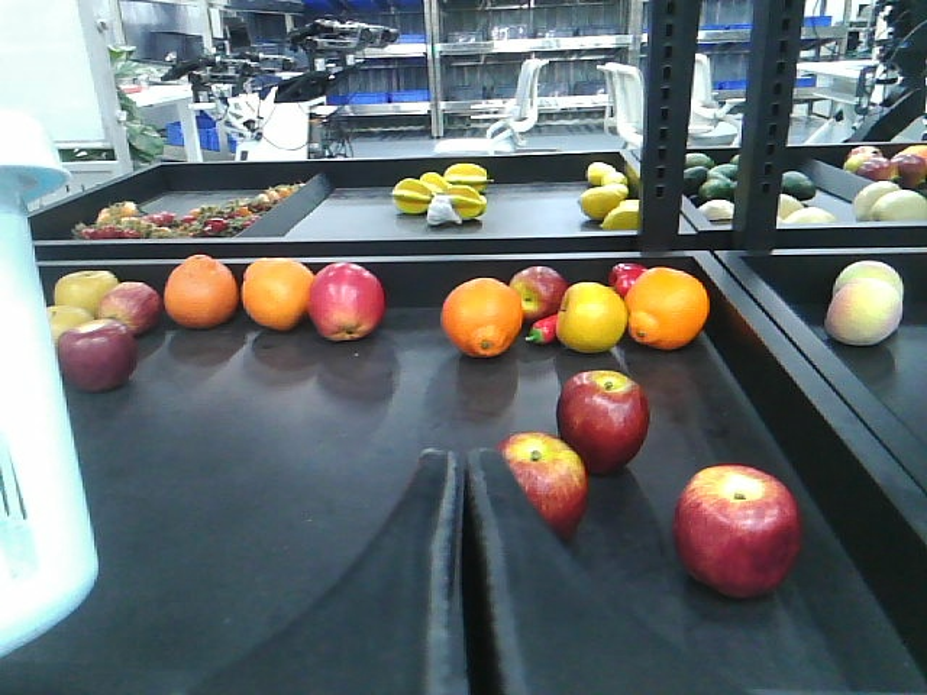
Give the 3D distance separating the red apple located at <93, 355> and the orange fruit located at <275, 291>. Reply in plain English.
From the red apple located at <93, 355> to the orange fruit located at <275, 291> it is 22.3 centimeters.
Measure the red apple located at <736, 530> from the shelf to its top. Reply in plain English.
The red apple located at <736, 530> stands 7.4 centimeters high.
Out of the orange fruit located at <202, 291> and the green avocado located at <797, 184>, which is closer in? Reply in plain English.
In the depth comparison of the orange fruit located at <202, 291> and the green avocado located at <797, 184>, the closer one is the orange fruit.
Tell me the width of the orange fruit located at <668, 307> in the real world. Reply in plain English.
The breadth of the orange fruit located at <668, 307> is about 9.3 centimeters.
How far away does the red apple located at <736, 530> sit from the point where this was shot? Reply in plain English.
Measured from the camera, the red apple located at <736, 530> is 44.6 centimeters away.
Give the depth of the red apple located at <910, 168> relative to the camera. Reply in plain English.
Looking through the camera, the red apple located at <910, 168> is about 149.0 centimeters away.
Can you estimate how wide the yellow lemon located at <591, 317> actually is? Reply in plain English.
The real width of the yellow lemon located at <591, 317> is roughly 7.7 centimeters.
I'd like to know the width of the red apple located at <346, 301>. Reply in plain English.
Side to side, the width of the red apple located at <346, 301> is about 9.4 centimeters.
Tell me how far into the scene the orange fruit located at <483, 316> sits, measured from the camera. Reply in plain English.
The camera sees the orange fruit located at <483, 316> at a depth of 80.9 centimeters.
